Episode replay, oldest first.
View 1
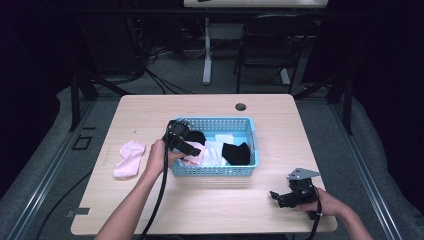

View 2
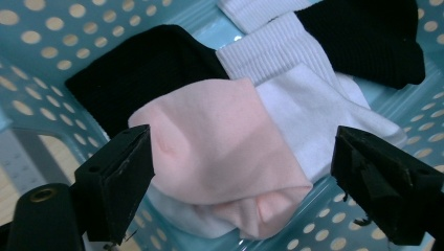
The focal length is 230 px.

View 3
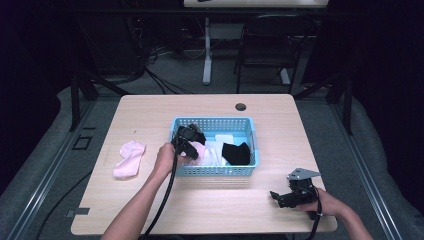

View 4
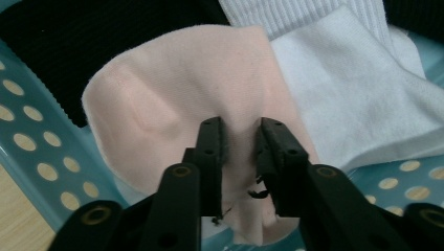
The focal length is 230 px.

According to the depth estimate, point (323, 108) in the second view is 16 centimeters from the camera.
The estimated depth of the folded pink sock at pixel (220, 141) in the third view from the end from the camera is 15 centimeters.
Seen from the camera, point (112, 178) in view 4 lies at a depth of 13 centimeters.
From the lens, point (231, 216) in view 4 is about 10 centimeters away.
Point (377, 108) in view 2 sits 20 centimeters from the camera.
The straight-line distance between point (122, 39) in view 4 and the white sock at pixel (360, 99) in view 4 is 13 centimeters.
